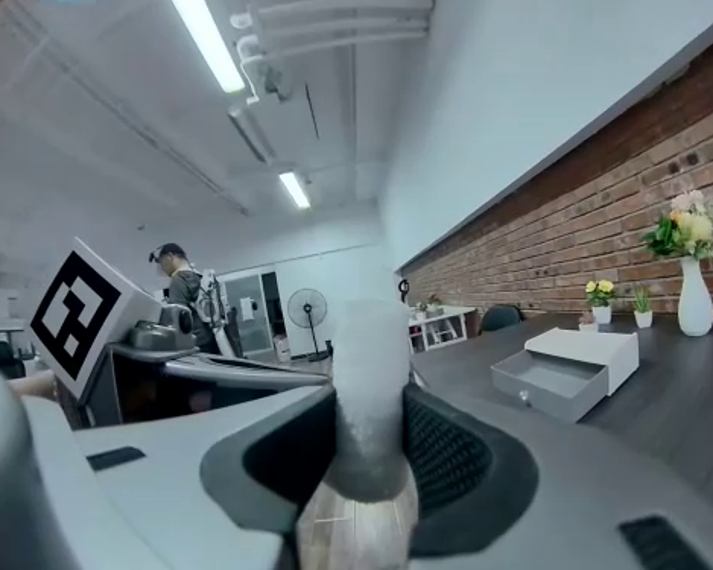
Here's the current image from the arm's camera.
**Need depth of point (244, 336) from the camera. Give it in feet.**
15.3

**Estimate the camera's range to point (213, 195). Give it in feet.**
12.3

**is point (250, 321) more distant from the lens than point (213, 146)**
yes

